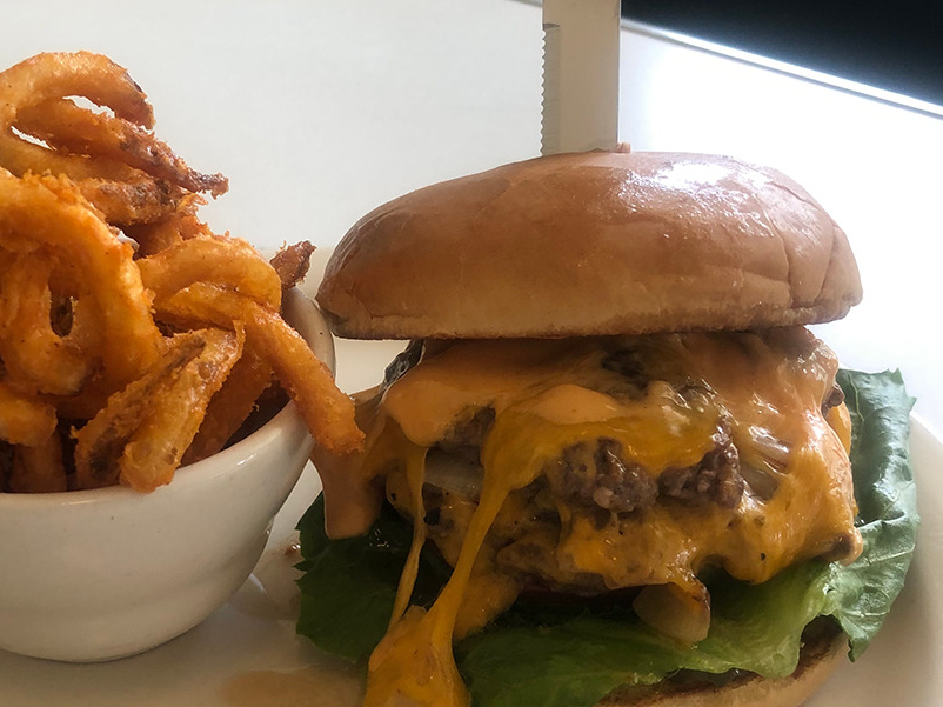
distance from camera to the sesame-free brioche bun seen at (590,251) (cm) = 32.4
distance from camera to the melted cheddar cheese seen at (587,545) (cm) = 32.4
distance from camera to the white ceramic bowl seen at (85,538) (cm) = 30.0
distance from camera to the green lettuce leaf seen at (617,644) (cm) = 32.6
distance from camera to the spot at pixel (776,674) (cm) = 31.9
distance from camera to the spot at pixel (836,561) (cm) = 33.2
